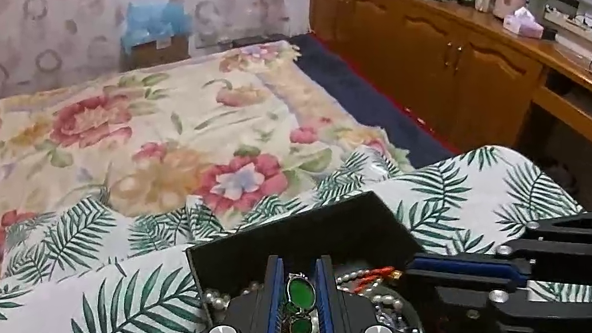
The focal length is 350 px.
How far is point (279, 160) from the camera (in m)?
0.782
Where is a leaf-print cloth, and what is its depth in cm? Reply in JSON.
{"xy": [486, 185], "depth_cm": 33.2}
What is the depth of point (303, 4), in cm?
205.4
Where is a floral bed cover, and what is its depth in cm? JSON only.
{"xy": [232, 129], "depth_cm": 88.7}
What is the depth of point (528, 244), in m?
0.143
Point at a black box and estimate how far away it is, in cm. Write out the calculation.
Location: (359, 232)
Opposite edges: (197, 286), (401, 225)
Apparent size = √((401 - 197)² + (286 - 225)²) = 213 px
True size ≈ 13.3 cm
Distance = focal length × true size / apparent size = 350 × 13.3 / 213 = 21.9 cm
